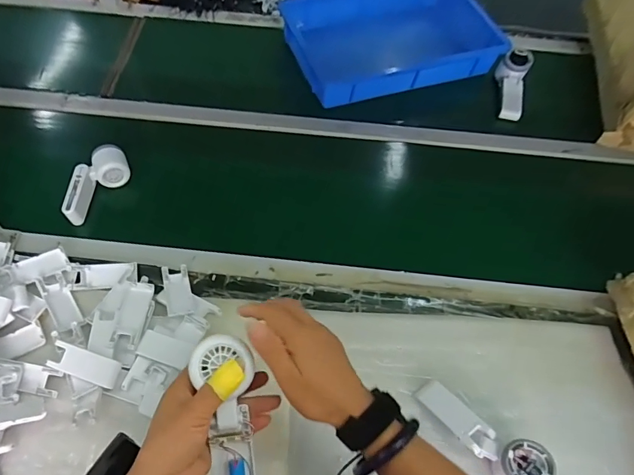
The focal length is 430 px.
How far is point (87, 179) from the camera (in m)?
0.734
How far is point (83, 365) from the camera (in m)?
0.588
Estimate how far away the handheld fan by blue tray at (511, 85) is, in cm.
90.2
